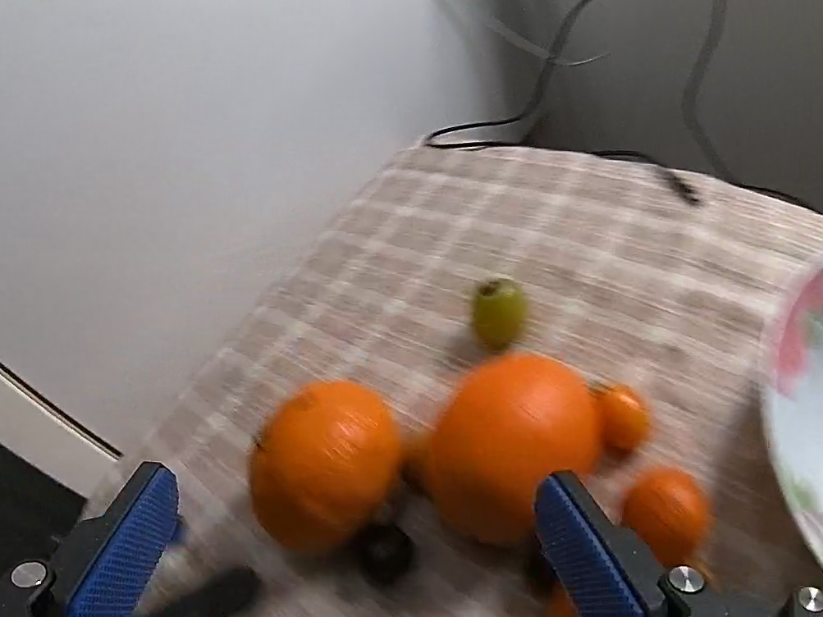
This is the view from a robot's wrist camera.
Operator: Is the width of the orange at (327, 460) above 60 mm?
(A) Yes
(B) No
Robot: (A) Yes
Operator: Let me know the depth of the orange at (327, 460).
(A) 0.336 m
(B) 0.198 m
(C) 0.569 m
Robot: (B) 0.198 m
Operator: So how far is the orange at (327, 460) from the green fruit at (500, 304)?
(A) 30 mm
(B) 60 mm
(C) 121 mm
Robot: (C) 121 mm
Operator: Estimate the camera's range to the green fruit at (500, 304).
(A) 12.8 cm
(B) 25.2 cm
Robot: (B) 25.2 cm
